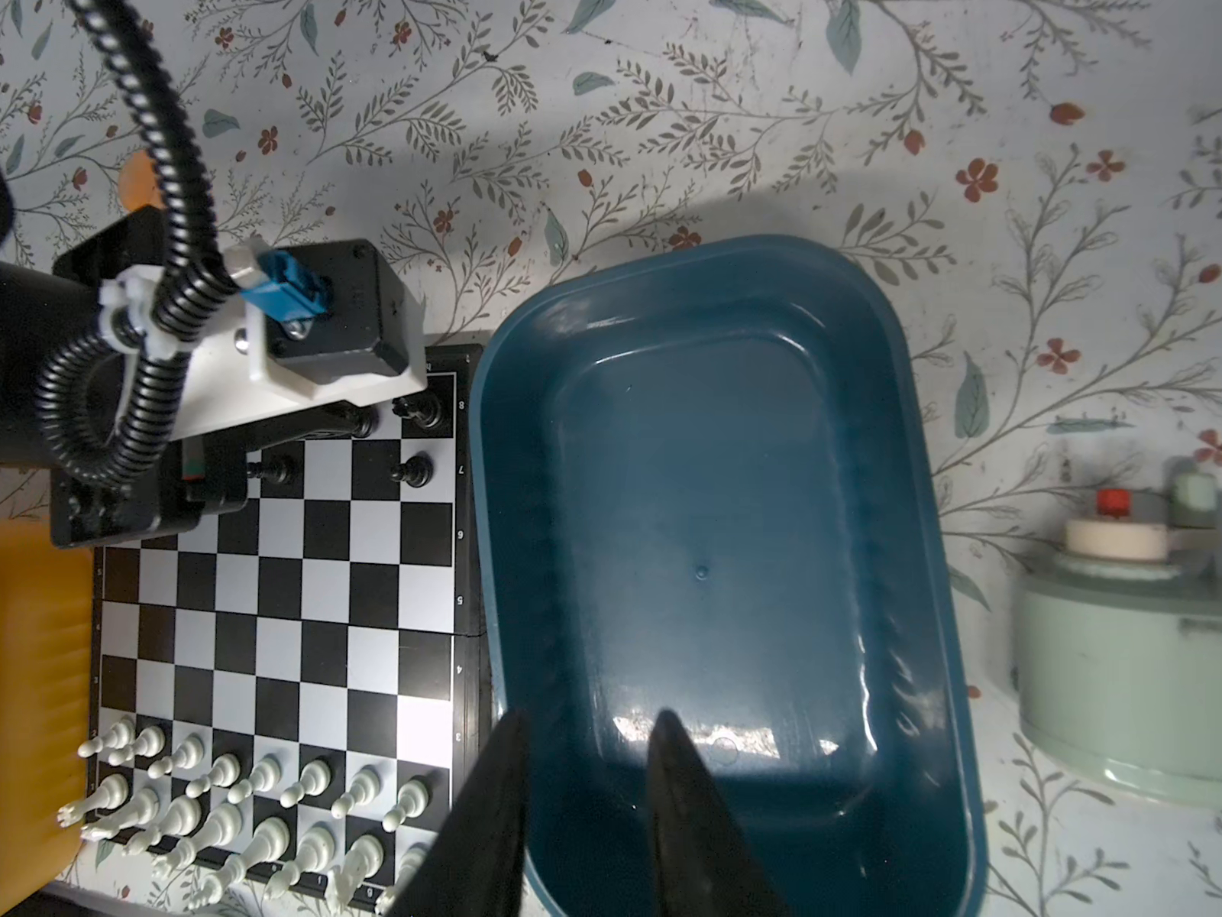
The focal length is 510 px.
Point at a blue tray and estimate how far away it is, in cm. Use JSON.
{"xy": [709, 476], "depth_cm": 24.8}
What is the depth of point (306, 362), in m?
0.141
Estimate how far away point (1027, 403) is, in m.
0.217
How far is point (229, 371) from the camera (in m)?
0.145
